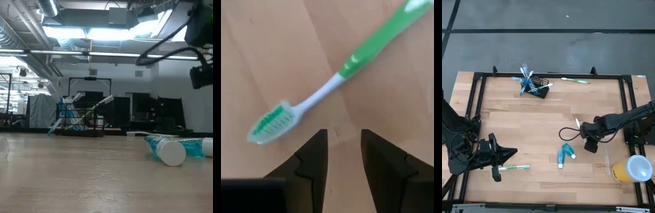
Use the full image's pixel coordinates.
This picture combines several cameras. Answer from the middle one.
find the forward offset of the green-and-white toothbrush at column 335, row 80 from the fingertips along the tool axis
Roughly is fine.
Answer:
0.02 m
